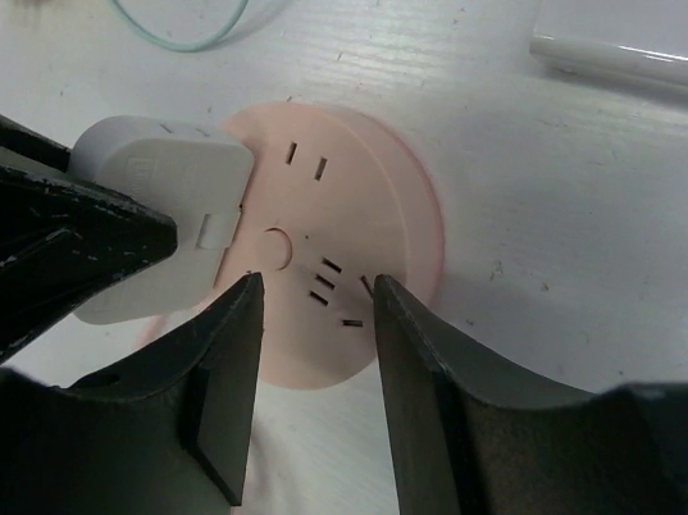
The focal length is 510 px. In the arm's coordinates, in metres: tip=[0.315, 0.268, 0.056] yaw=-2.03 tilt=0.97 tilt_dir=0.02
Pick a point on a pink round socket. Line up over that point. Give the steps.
Pink round socket: pixel (340, 209)
Going straight down, the gripper lands at: (341, 281)
Gap right in the picture ≈ 0.001 m
Gap up in the picture ≈ 0.023 m
Picture right, in the arm's axes = (cos(yaw), sin(yaw)) = (cos(-2.03), sin(-2.03)) = (-0.443, -0.896)
Picture up, in the arm's axes = (-sin(yaw), cos(yaw)) = (0.896, -0.443)
Move = gap right × picture right + gap up × picture up = 0.001 × (-0.443, -0.896) + 0.023 × (0.896, -0.443) = (0.020, -0.011) m
Target = tip + move = (0.315, 0.268) + (0.020, -0.011) = (0.335, 0.257) m
Length of the move = √(0.020² + (-0.011)²) = 0.023 m
Lined up before moving (within 0.02 m)? 0.023 ≥ 0.02, so no
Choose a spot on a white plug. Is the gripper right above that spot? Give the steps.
White plug: pixel (186, 171)
Going straight down, the gripper lands at: (341, 281)
Gap right in the picture ≈ -0.032 m
Gap up in the picture ≈ 0.034 m
Picture right, in the arm's axes = (cos(yaw), sin(yaw)) = (cos(-2.03), sin(-2.03)) = (-0.443, -0.896)
Picture up, in the arm's axes = (-sin(yaw), cos(yaw)) = (0.896, -0.443)
Move = gap right × picture right + gap up × picture up = -0.032 × (-0.443, -0.896) + 0.034 × (0.896, -0.443) = (0.045, 0.014) m
Target = tip + move = (0.315, 0.268) + (0.045, 0.014) = (0.360, 0.282) m
Length of the move = √(0.045² + 0.014²) = 0.047 m
Lined up (within 0.02 m)? 0.047 ≥ 0.02, so no
